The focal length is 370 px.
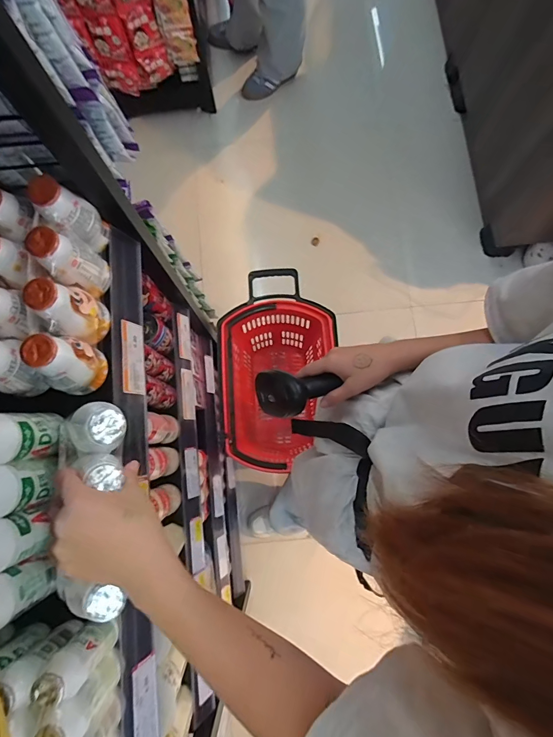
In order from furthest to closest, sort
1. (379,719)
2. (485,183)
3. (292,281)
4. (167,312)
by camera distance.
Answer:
(485,183) → (292,281) → (167,312) → (379,719)

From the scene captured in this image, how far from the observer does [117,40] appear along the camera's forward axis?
3.941 feet

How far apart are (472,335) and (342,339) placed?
3.363 feet

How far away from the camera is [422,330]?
1411 millimetres

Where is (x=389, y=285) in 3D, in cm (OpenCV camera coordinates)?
(42.6, -31.1, 140.1)

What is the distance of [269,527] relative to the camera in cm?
120.0

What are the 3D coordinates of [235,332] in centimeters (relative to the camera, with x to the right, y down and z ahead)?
(-14.2, -12.2, 127.6)

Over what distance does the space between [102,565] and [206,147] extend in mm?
1748

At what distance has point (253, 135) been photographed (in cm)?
147.2

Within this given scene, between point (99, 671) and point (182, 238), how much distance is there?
152.6 cm

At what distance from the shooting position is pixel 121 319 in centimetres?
47.6

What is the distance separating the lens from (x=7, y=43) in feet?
0.889

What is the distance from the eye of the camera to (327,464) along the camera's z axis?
445mm

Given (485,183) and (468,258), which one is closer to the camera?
(485,183)

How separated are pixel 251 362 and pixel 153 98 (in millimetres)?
1147

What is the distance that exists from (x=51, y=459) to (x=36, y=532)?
0.081 meters

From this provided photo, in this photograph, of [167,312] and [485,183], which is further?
[485,183]

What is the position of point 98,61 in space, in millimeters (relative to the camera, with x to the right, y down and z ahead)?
(-598, -1030, 1252)

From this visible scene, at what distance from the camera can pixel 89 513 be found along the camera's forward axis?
0.899ft

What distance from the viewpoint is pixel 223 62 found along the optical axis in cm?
172.8

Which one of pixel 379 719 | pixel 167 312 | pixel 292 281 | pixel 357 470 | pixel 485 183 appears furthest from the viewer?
pixel 485 183

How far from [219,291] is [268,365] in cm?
57.1
